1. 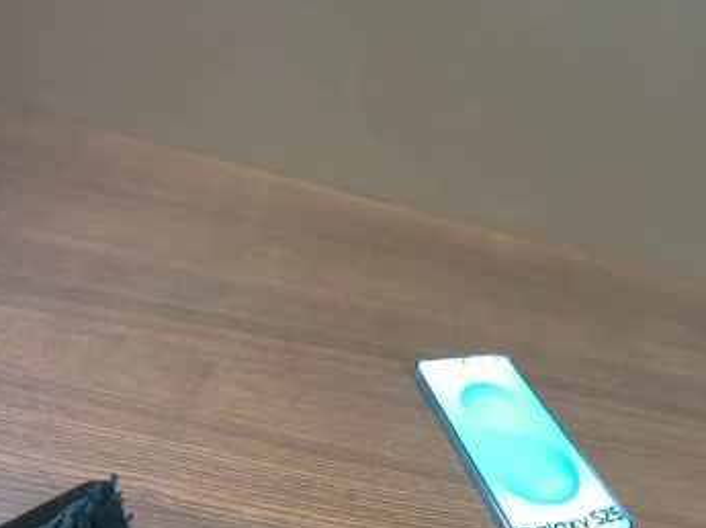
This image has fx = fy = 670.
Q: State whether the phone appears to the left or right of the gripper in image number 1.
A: Right
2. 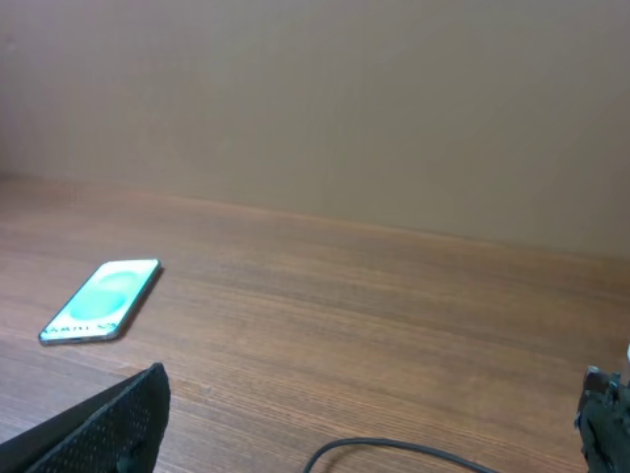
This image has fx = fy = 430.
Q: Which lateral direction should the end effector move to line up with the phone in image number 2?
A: Left
